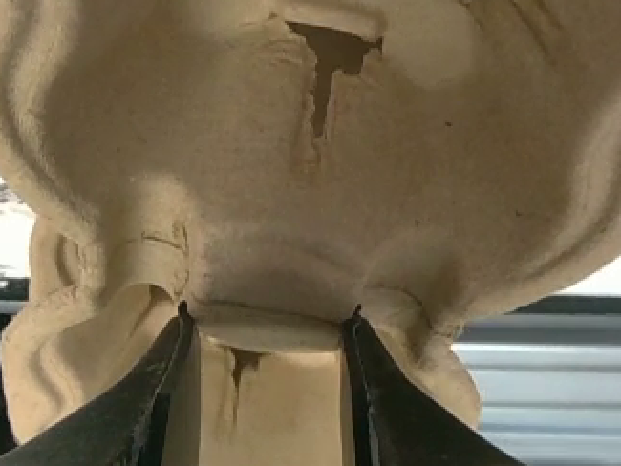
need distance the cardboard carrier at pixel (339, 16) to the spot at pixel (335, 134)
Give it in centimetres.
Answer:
roughly 2 cm
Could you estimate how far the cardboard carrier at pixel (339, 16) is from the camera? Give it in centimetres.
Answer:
roughly 14 cm
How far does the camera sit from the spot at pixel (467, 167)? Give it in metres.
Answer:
roughly 0.13 m
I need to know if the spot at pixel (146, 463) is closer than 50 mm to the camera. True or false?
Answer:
false
